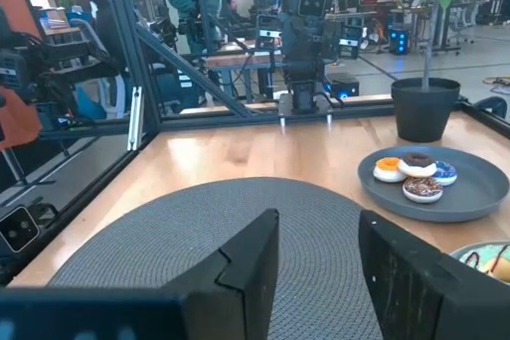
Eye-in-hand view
Please report the distance between the lens and the orange donut. Measure in cm.
47.2 cm from the camera.
how far r the fingers from the grey plate at (472,197)
Measure in cm.
38.1 cm, roughly.
What left-right shift would put the TCP in line with the orange donut? Measure in cm.
Around 12.7 cm right.
